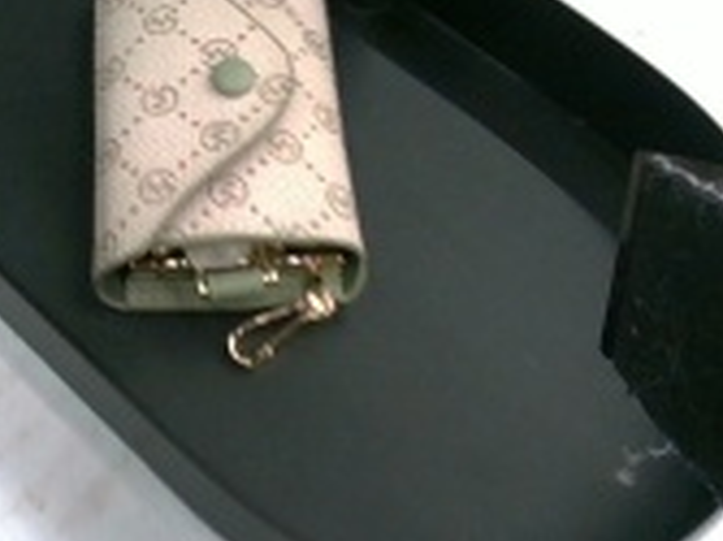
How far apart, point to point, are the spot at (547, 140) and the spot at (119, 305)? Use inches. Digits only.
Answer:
5.0
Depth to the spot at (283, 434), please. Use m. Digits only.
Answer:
0.208
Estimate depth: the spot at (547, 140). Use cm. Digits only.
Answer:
26.6
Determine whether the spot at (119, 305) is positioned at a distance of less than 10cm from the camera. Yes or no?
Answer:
no
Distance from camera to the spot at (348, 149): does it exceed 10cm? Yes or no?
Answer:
yes
